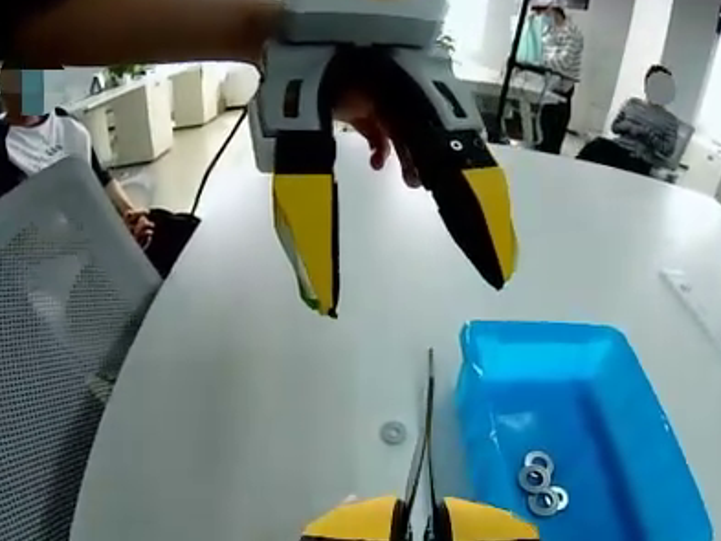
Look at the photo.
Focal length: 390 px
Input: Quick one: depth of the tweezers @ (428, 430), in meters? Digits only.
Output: 0.223
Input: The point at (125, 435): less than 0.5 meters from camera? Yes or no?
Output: Yes
